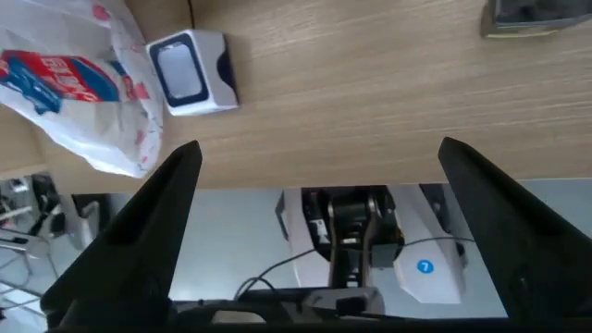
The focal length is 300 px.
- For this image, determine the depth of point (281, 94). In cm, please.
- 42.4 centimeters
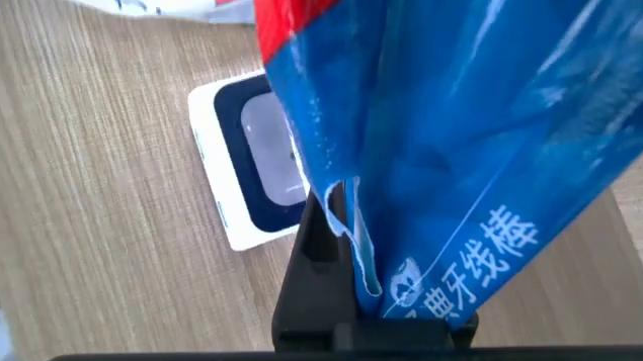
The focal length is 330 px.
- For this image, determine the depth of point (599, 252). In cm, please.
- 30.0 centimeters
